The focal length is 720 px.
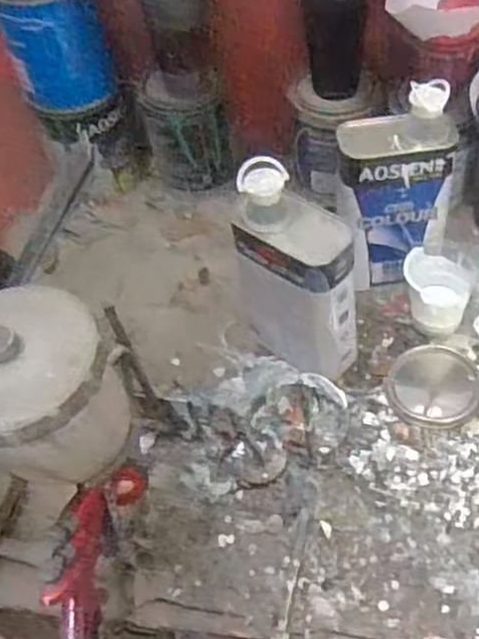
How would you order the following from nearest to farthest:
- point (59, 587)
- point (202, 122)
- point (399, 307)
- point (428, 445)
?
1. point (59, 587)
2. point (428, 445)
3. point (399, 307)
4. point (202, 122)

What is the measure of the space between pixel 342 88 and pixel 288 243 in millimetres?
278

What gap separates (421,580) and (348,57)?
55.0cm

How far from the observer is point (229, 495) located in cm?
67.4

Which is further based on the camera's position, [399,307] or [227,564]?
[399,307]

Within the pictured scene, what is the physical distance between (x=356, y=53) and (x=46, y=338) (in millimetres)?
521

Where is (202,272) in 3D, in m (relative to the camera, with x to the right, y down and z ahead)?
(-0.041, -0.054, 0.863)

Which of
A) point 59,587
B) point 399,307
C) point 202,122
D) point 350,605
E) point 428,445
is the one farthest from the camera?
point 202,122

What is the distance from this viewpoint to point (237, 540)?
0.65 m

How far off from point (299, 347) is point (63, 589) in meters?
0.32

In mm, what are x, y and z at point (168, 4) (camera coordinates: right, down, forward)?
(-74, -340, 815)

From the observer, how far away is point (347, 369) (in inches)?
29.28

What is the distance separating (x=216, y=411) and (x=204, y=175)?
12.84 inches

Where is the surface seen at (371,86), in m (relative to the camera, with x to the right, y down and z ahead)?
(0.148, -0.258, 0.805)

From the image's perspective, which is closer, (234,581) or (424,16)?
(234,581)

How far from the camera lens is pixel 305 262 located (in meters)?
0.62

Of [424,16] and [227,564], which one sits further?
[424,16]

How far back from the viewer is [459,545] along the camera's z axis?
0.61m

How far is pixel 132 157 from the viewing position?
0.95 meters

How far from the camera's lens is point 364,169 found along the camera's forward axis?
69.8cm

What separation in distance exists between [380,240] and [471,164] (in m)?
0.18

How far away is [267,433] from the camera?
701 millimetres

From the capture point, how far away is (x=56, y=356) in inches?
16.86
